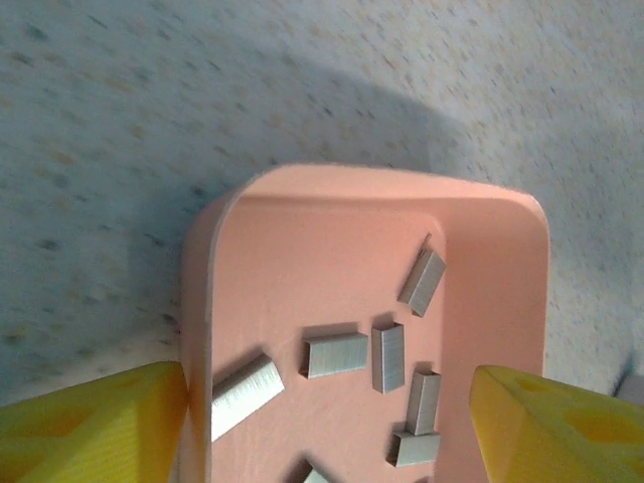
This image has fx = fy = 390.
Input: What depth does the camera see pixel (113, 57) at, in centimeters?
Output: 10.0cm
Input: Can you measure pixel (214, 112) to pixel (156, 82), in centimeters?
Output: 1.7cm
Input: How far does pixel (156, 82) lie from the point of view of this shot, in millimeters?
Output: 107mm
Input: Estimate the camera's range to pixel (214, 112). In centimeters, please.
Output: 11.6cm
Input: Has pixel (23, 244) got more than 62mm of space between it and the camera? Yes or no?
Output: yes
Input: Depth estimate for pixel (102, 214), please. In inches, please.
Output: 4.0in
